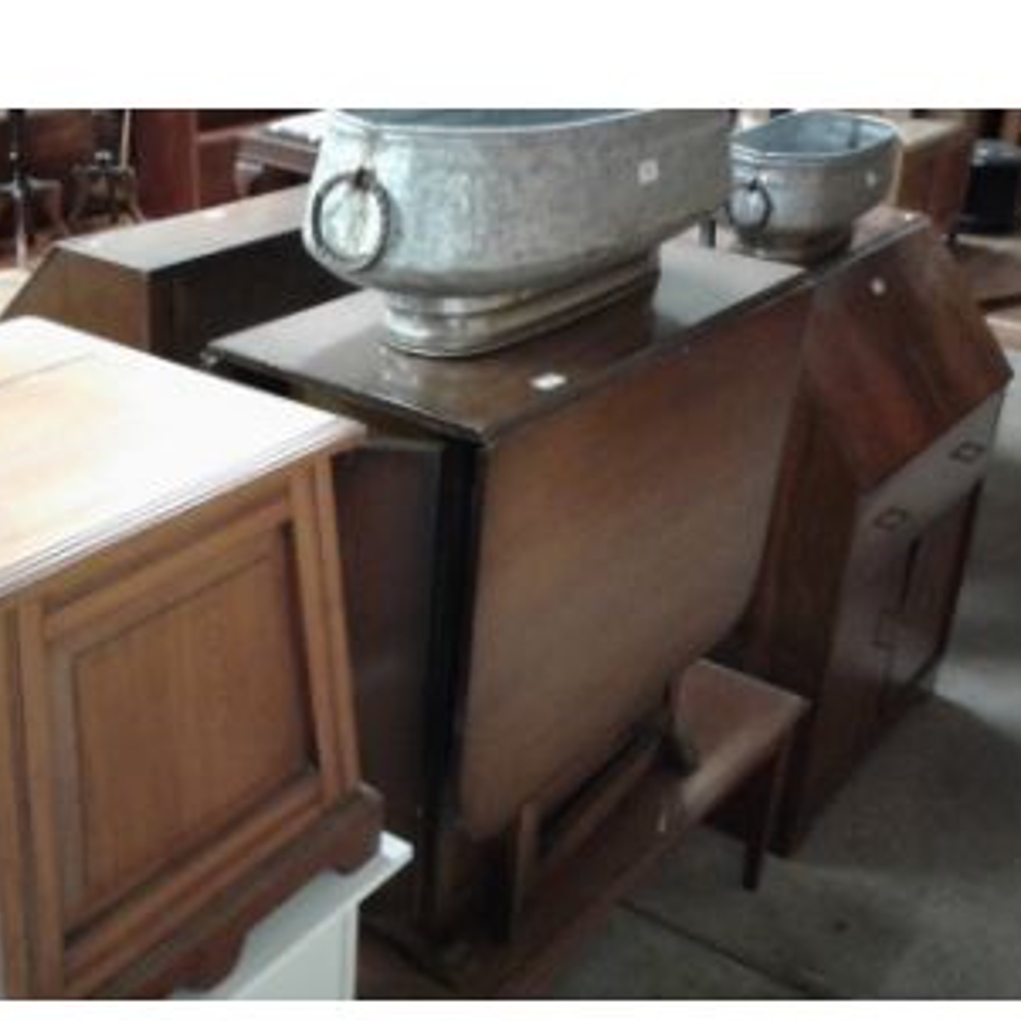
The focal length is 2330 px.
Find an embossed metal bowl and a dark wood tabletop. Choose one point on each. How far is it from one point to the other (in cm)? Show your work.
Embossed metal bowl: at (507, 212), depth ≈ 213.8 cm
Dark wood tabletop: at (507, 371), depth ≈ 224.7 cm
Gap in the image plane ≈ 13.8 cm
Depth gap = 224.7 - 213.8 = 10.9 cm
Straight-line distance = √(gap in the image plane² + depth gap²) = √(13.8² + 10.9²) = 17.6 cm
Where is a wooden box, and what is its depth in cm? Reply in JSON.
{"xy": [11, 666], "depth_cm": 160.5}
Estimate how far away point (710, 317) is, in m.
2.438
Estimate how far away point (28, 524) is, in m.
1.627
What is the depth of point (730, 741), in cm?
308.9
